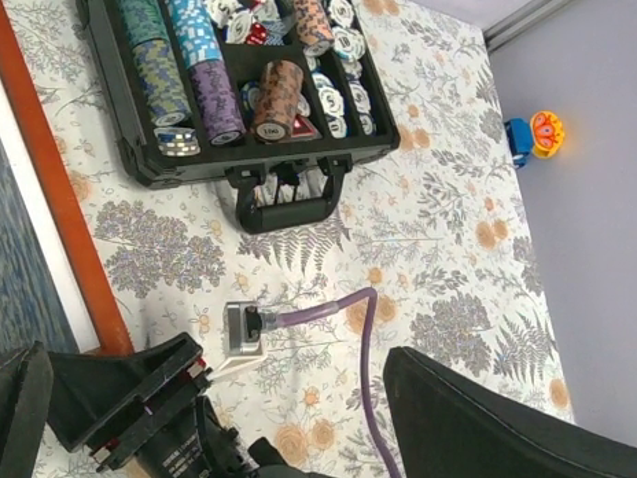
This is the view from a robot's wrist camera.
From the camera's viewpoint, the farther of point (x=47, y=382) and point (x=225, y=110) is point (x=225, y=110).
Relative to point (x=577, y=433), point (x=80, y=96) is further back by 0.425 m.
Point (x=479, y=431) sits 0.097 m from the camera.
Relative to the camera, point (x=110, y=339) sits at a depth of 0.443 m.
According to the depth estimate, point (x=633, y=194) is 0.905 m from the camera.
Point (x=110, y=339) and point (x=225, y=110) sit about 0.229 m from each other.
